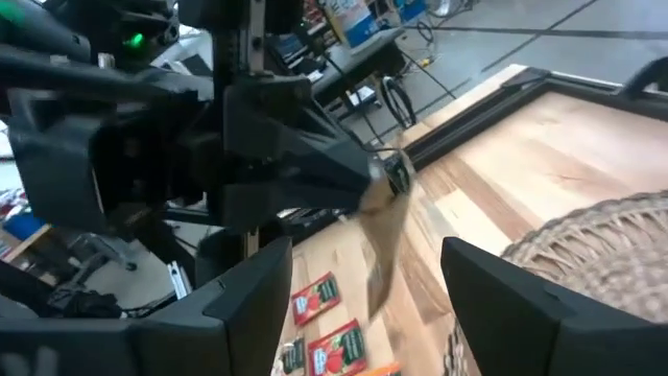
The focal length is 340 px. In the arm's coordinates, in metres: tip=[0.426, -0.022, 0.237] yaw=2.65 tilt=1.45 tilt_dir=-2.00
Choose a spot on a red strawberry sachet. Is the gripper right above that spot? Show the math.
Red strawberry sachet: at (318, 297)
Spot straight below the gripper: below the picture
Offset right in the picture ≈ -0.178 m
Offset up in the picture ≈ 0.271 m
Picture right, in the arm's axes = (cos(yaw), sin(yaw)) = (cos(2.65), sin(2.65)) = (-0.882, 0.472)
Picture up, in the arm's axes = (-sin(yaw), cos(yaw)) = (-0.472, -0.882)
Move = offset right × picture right + offset up × picture up = -0.178 × (-0.882, 0.472) + 0.271 × (-0.472, -0.882) = (0.029, -0.323) m
New position = tip + move = (0.426, -0.022) + (0.029, -0.323) = (0.455, -0.345) m
Distance to move = √(0.029² + (-0.323)²) = 0.324 m
Lined up (within 0.02 m)? 0.324 ≥ 0.02, so no
